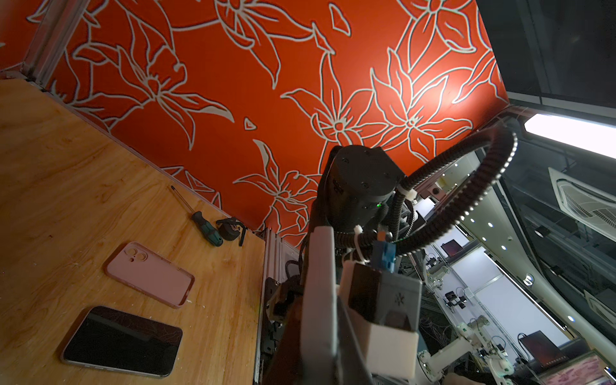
### Camera-to-spot at pixel (387, 29) range in cm? Number only.
59.3

### what depth is the black clip located at (232, 229) at
(in cm) Number only.
64.0

### how much farther is the green-handled screwdriver located at (206, 226) compared to the bare black phone located at (121, 340)
(in cm) Number only.
24.9

### What depth does the camera see the empty pink phone case located at (150, 273) at in cm? Number only.
42.8

### the depth at the spot at pixel (258, 245) in cm? Number only.
74.1

### hey which is further back, the spot at pixel (396, 103) or the spot at pixel (423, 247)
spot at pixel (396, 103)

